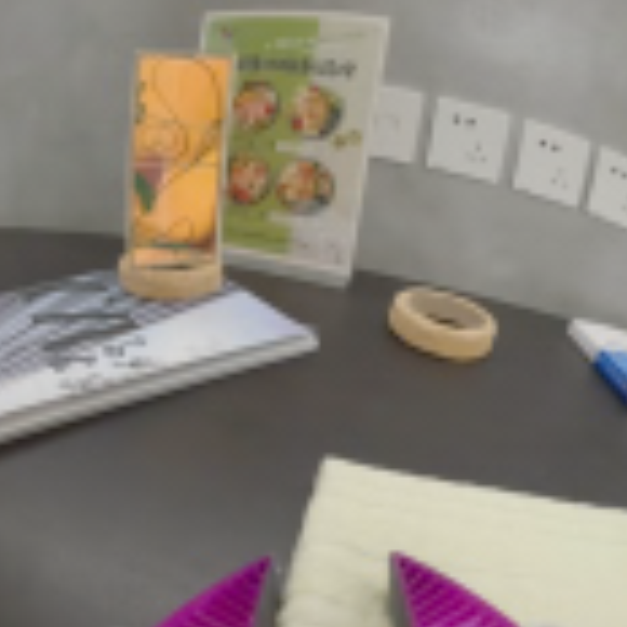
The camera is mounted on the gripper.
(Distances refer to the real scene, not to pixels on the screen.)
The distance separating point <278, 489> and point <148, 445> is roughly 8 cm.
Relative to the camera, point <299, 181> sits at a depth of 51 cm.
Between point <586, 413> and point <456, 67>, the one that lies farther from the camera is point <456, 67>.
